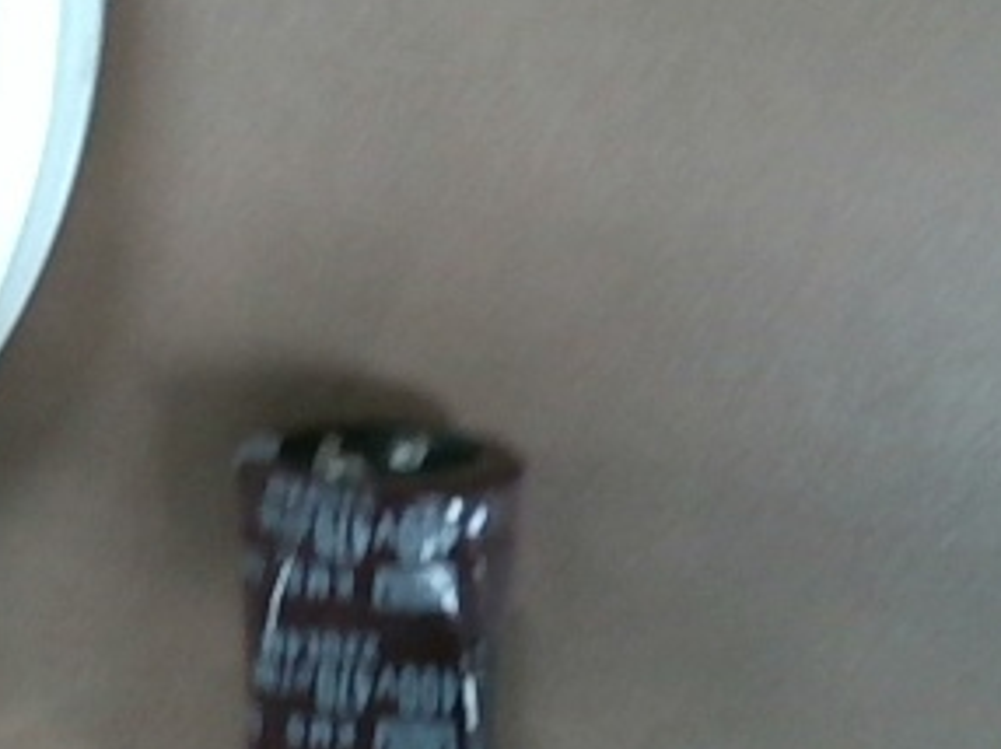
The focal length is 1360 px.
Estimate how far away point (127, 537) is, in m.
0.158
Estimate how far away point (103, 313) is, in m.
0.152
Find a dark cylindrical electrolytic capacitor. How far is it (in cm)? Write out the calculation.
Pixel: (383, 726)
Edge pixels: (250, 736), (488, 736)
Apparent size = 488 - 250 = 238 px
Real size: about 2.5 cm
Depth = focal length * real size / apparent size = 1360 * 2.5 / 238 = 14.3 cm
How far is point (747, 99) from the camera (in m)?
0.146
